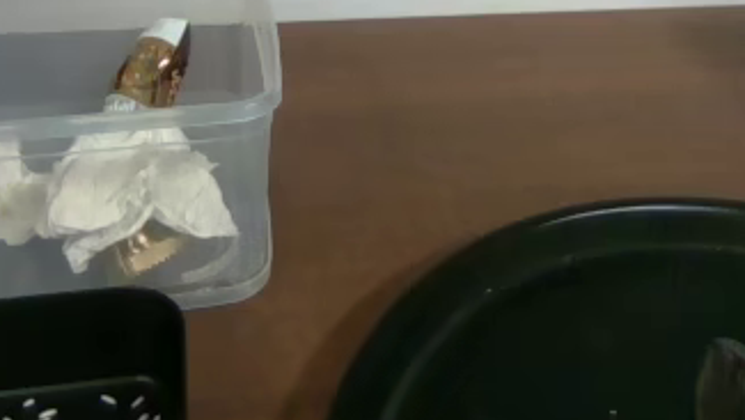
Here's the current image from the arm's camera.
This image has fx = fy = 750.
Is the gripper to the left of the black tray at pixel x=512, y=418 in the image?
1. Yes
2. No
1. Yes
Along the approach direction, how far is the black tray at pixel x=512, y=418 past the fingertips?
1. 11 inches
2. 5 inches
2. 5 inches
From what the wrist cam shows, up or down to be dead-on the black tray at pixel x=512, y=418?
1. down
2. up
1. down
